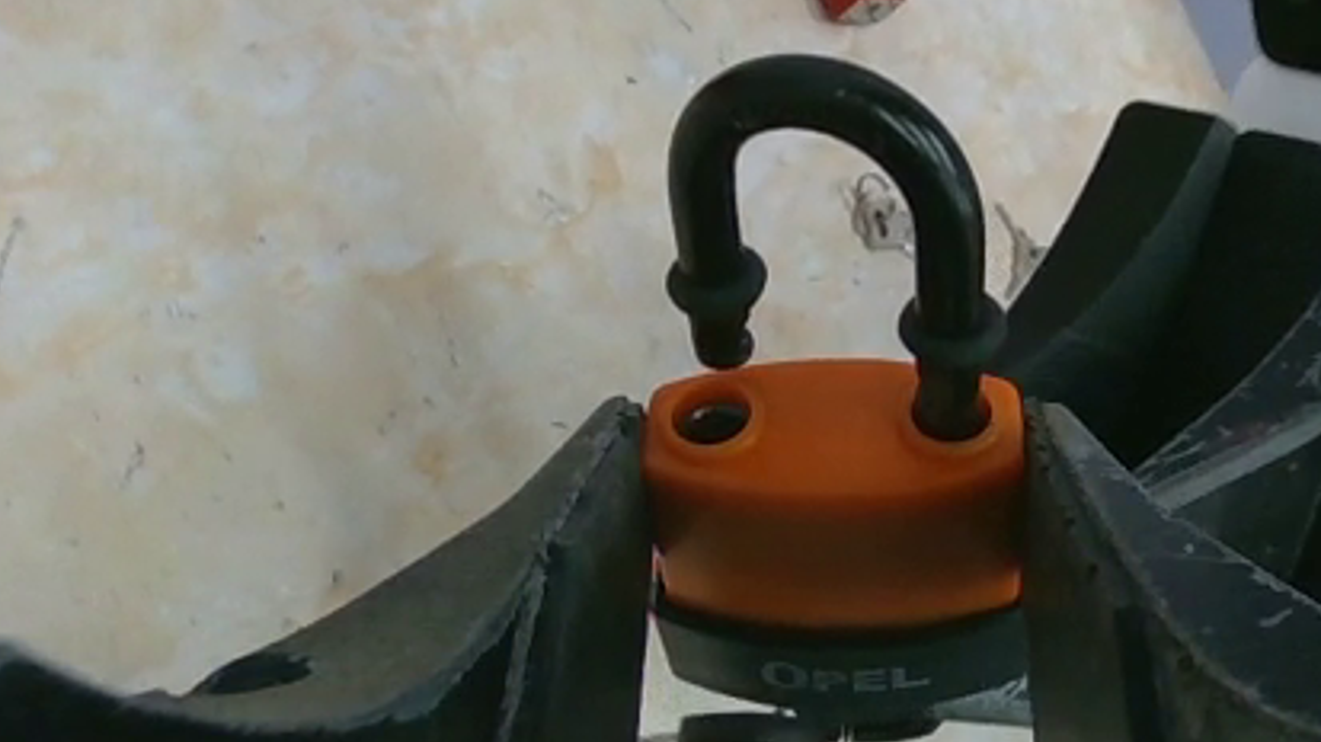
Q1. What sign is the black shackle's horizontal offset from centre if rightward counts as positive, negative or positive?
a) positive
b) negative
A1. a

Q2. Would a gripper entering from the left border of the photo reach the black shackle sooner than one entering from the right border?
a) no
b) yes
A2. a

